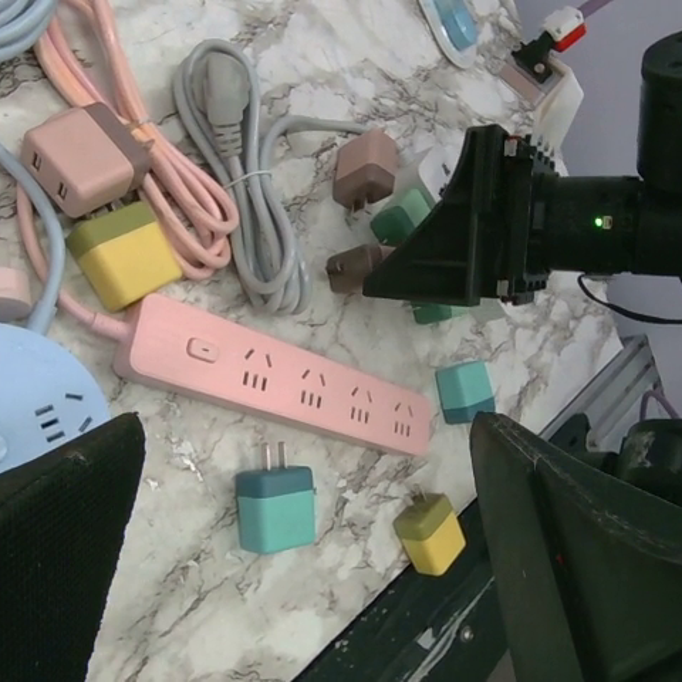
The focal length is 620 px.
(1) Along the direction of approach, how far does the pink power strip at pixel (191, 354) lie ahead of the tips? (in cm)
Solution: 12.4
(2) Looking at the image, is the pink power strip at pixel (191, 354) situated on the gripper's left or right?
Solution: left
